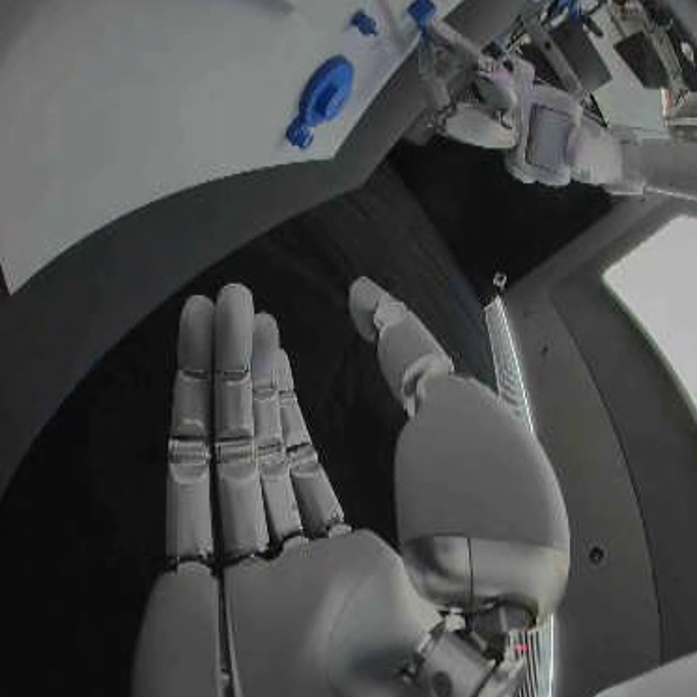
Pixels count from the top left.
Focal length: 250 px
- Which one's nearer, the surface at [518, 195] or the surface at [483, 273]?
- The surface at [518, 195] is closest.
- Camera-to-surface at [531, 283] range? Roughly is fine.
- The surface at [531, 283] sits about 7 feet away.
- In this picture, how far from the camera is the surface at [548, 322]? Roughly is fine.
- Maybe 6 feet.
